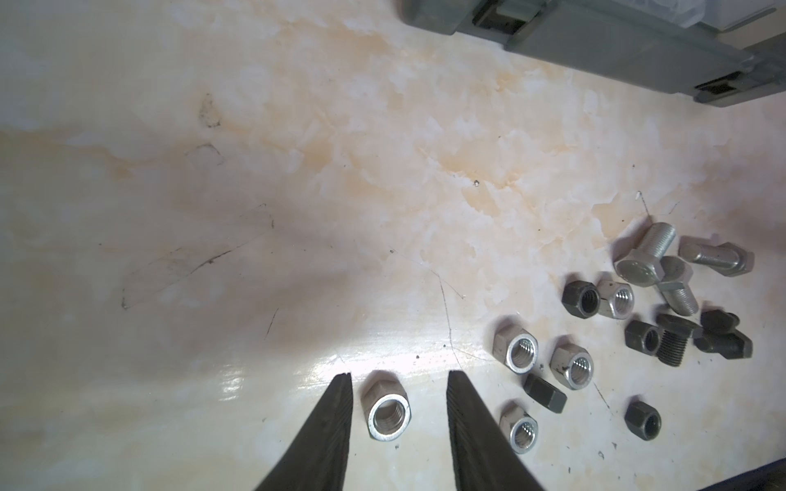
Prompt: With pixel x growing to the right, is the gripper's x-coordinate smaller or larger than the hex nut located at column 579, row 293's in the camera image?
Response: smaller

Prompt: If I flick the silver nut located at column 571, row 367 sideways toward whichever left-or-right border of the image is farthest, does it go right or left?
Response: left

